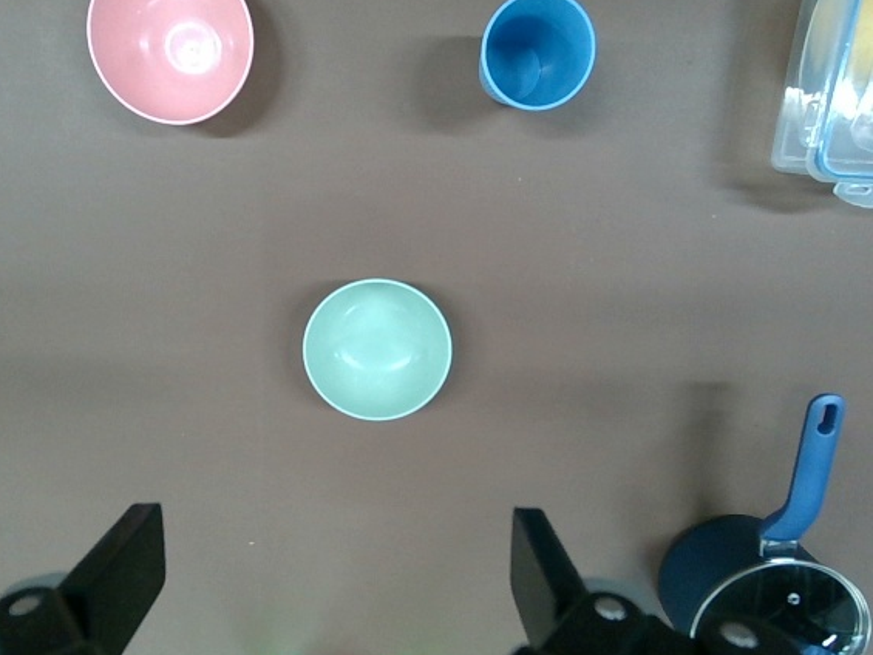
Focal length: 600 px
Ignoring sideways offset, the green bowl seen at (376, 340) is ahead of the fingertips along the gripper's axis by 42.4 centimeters.
